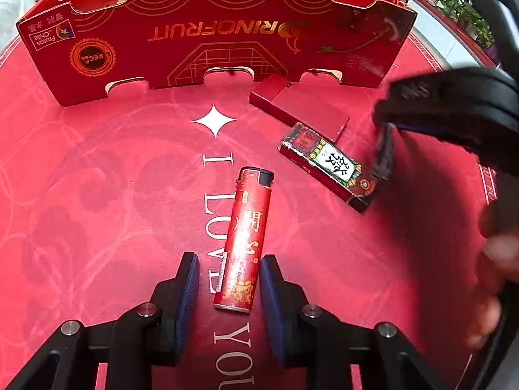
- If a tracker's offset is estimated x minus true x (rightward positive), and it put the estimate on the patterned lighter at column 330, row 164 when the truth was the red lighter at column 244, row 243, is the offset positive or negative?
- positive
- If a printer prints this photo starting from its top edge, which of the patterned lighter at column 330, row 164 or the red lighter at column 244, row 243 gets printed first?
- the patterned lighter
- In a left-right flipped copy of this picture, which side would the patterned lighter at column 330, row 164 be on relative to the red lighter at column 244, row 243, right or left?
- left
